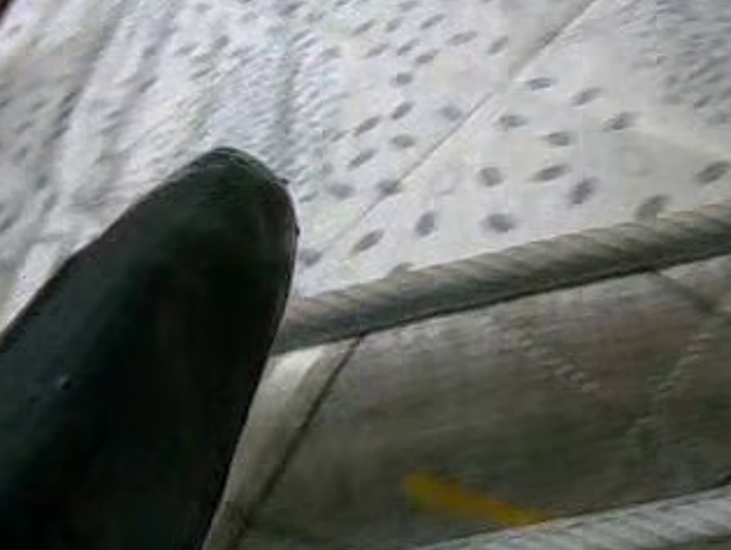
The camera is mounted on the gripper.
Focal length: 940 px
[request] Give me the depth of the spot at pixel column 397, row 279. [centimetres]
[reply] It's about 23.9 centimetres away.
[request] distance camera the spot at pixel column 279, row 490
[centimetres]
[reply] It's roughly 25.0 centimetres from the lens.
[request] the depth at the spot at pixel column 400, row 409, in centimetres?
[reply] 23.7 centimetres, roughly.
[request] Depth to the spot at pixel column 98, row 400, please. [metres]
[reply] I'd estimate 0.067 metres.
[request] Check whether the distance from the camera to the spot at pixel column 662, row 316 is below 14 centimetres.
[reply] no
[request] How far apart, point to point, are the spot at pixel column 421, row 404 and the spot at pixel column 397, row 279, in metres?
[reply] About 0.031 metres apart.
